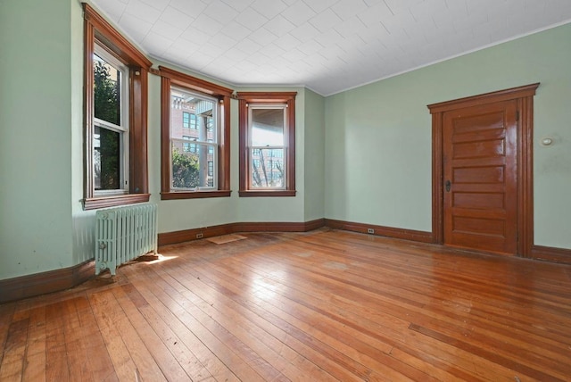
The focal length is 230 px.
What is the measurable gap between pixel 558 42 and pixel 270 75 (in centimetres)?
378

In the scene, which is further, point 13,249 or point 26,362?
point 13,249

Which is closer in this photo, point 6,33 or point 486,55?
point 6,33

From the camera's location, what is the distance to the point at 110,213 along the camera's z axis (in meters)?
2.37

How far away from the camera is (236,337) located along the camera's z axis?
4.79 ft

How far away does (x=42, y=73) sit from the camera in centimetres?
203

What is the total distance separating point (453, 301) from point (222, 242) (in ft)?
10.1

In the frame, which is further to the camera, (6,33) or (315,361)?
(6,33)

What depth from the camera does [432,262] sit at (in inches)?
112

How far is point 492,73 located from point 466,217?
202 centimetres

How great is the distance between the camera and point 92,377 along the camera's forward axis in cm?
115

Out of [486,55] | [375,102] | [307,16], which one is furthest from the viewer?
[375,102]

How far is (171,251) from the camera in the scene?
334 cm

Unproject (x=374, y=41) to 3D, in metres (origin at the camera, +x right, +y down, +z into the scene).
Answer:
(1.18, -1.99, 3.07)

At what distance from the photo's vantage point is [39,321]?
1.63 metres

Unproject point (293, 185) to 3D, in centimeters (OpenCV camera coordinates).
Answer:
(17, -11, 458)

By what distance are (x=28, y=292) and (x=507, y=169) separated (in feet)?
17.8

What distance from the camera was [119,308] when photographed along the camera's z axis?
182 centimetres

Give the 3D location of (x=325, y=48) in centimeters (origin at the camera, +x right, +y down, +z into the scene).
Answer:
(56, -200, 325)

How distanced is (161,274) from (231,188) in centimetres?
216

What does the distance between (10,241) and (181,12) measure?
272cm

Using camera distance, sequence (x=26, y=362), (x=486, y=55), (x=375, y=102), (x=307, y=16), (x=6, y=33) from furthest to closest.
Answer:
(x=375, y=102) → (x=486, y=55) → (x=307, y=16) → (x=6, y=33) → (x=26, y=362)

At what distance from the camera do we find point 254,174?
183 inches
